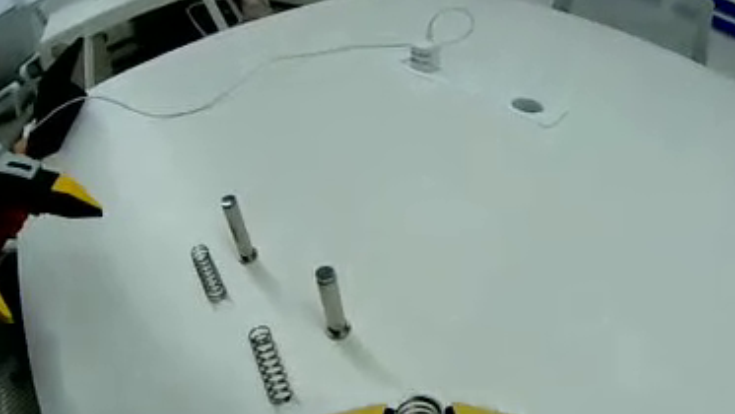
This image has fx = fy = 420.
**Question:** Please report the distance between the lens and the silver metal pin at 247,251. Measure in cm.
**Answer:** 29.8 cm

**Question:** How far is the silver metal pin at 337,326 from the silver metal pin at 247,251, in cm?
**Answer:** 10.2 cm

